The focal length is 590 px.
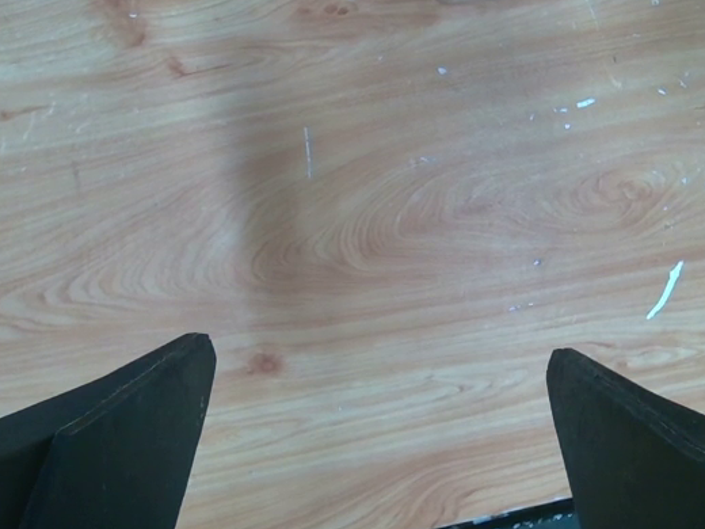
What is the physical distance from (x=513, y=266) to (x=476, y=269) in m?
0.02

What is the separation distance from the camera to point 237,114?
0.867 feet

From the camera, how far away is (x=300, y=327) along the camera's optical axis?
0.942ft

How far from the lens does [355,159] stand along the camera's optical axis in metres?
0.27

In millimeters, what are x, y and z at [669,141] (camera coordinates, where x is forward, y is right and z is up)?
(278, 154, 60)

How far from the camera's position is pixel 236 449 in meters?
0.30

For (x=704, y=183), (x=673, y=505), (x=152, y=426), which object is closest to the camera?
(x=673, y=505)

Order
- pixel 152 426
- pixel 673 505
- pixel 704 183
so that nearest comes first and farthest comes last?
pixel 673 505 → pixel 152 426 → pixel 704 183

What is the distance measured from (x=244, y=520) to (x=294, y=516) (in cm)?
2.6

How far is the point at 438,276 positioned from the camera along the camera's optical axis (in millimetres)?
286

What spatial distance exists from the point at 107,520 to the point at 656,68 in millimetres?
287

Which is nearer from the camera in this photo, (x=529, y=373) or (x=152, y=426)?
(x=152, y=426)

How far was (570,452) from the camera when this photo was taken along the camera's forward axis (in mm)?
126

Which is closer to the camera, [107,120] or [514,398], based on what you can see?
[107,120]

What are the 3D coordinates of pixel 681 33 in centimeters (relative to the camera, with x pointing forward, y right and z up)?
(26.8, 15.4, 10.8)

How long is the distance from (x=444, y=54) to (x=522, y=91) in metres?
0.04

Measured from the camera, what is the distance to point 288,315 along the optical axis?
285 mm

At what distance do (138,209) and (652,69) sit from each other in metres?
0.25

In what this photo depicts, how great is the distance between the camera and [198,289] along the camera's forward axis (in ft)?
0.92

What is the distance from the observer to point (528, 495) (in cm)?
31.6

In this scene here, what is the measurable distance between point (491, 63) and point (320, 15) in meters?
0.08

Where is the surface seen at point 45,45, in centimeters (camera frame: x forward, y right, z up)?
(25.4, -12.9, 9.2)
